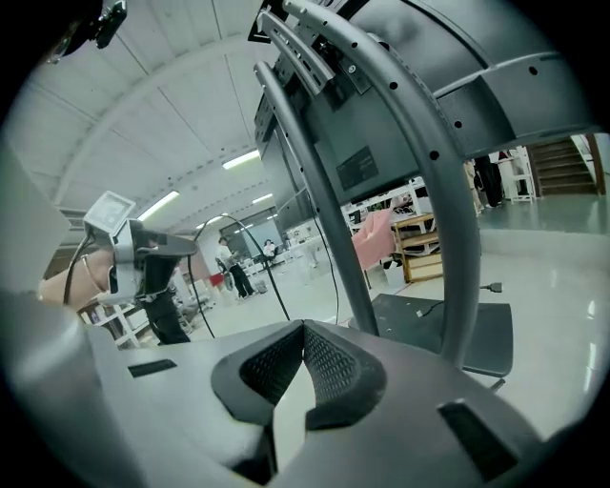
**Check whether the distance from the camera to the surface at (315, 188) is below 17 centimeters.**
no

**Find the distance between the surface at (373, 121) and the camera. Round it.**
19 centimeters

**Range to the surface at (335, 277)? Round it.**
254 centimeters

